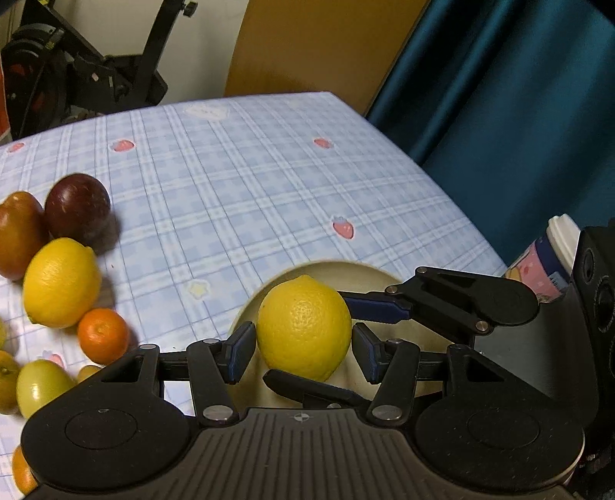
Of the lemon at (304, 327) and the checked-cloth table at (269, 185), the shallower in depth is the lemon.
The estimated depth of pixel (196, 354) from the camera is 3.7 inches.
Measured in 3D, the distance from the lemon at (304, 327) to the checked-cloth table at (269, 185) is 7.7 inches.
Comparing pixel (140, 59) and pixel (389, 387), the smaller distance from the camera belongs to pixel (389, 387).
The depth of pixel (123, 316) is 6.8 inches.
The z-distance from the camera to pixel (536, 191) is 12.9 inches.
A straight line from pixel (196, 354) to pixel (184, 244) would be 5.9 inches long.
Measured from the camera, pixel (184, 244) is 8.8 inches away.
